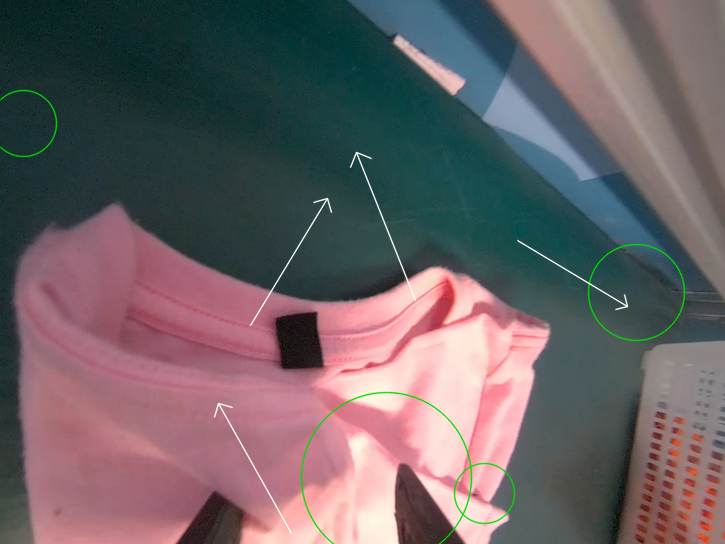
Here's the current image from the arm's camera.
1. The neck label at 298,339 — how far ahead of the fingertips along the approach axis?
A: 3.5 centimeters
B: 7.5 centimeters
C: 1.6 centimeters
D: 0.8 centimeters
A
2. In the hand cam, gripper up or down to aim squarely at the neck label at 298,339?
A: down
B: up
B
